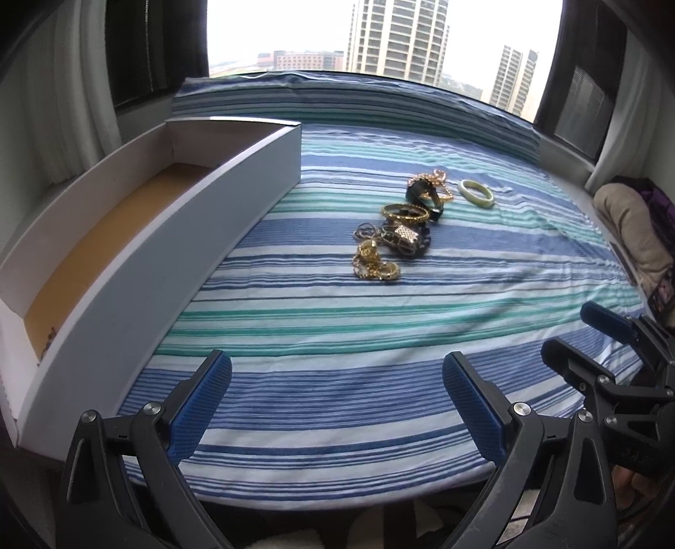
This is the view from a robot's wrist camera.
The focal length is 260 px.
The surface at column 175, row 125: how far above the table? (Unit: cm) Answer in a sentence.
Measured up from the table, the surface at column 175, row 125 is at 9.1 cm.
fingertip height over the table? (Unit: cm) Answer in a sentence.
The tool tip's height over the table is 9.4 cm.
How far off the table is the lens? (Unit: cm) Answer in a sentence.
The camera is 21.7 cm above the table.
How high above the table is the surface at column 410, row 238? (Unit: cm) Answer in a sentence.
Measured up from the table, the surface at column 410, row 238 is at 2.2 cm.
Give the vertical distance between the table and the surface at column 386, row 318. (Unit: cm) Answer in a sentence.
The surface at column 386, row 318 is 0.0 cm above the table.
